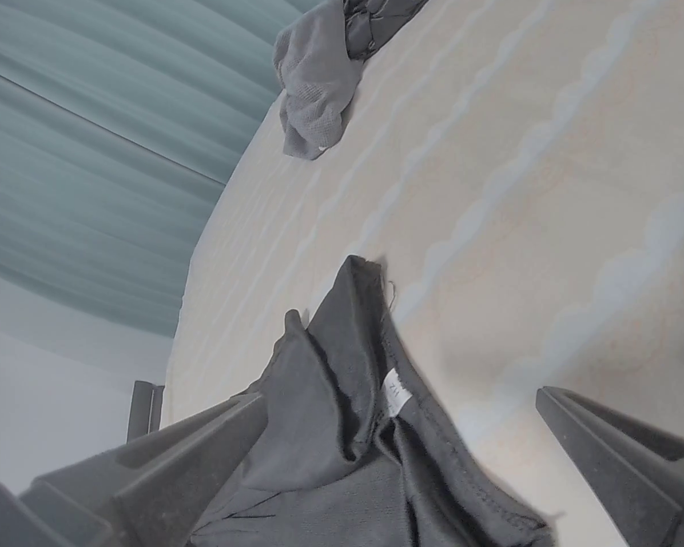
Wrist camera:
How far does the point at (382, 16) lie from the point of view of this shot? 30.9cm
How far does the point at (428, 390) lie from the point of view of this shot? 13.8cm
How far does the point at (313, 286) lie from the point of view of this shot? 26.9cm
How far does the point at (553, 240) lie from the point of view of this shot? 10.4cm
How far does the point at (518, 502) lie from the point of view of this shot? 8.4cm
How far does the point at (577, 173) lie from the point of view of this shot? 9.9cm
